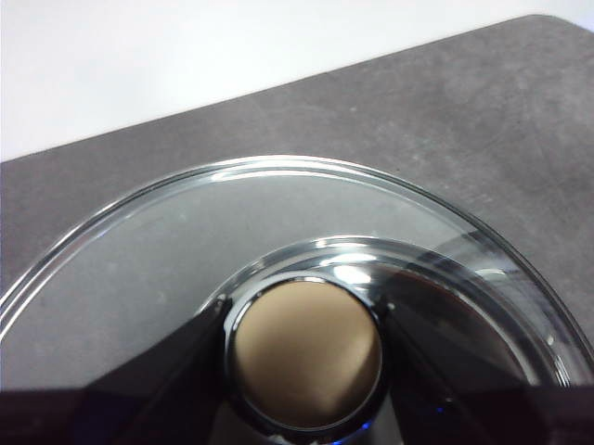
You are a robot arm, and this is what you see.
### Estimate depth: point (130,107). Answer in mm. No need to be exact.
about 638 millimetres

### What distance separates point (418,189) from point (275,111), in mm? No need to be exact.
about 525 millimetres

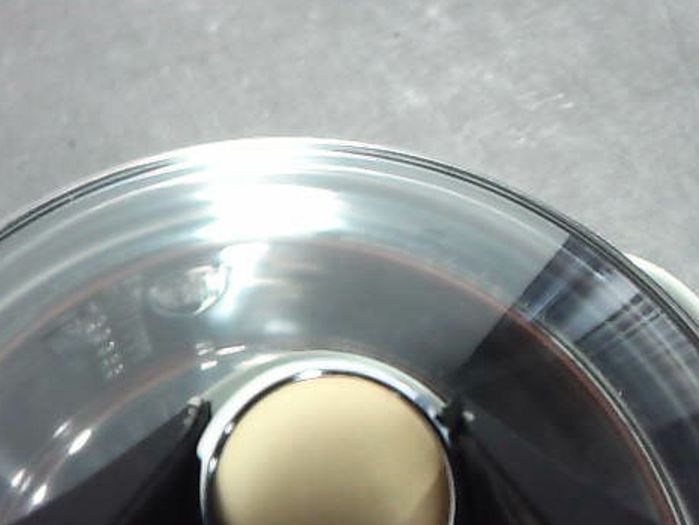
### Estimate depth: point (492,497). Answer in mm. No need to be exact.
about 100 millimetres

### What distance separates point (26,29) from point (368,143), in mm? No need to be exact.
about 227 millimetres

